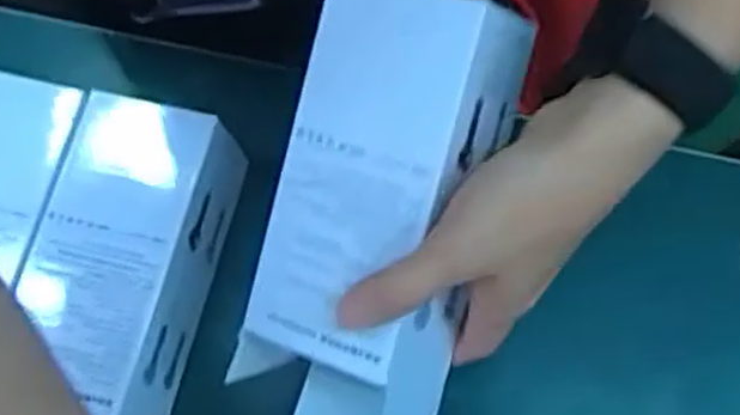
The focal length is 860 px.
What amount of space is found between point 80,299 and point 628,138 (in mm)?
275

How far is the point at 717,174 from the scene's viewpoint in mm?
498

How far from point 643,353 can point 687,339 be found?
0.084 feet

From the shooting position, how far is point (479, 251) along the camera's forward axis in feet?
1.062

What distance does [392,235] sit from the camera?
35.2 centimetres

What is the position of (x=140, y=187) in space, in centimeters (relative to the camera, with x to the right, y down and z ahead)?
(-11.6, -1.0, 44.9)

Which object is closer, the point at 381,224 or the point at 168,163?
the point at 381,224

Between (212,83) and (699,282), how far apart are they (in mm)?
326

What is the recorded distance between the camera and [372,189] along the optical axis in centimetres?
35.5

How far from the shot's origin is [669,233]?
0.488 meters

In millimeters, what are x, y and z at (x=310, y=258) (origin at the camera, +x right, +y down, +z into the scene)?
(-25, 22, 369)

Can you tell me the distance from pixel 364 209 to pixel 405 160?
0.027m

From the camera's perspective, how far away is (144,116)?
45.6 centimetres

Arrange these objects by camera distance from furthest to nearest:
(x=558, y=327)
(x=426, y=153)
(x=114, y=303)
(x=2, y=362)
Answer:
(x=558, y=327) > (x=114, y=303) > (x=426, y=153) > (x=2, y=362)

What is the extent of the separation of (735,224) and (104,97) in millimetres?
358

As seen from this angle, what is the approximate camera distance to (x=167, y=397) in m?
0.470

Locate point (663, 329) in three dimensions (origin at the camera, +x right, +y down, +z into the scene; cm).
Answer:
(16.6, 6.9, 47.6)

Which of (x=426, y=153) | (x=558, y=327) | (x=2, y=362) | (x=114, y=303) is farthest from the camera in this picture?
(x=558, y=327)

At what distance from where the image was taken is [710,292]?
18.70 inches

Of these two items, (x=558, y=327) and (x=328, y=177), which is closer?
(x=328, y=177)

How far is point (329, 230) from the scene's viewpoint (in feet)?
1.193

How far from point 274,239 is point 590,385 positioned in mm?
218

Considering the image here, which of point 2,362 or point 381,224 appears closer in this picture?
point 2,362
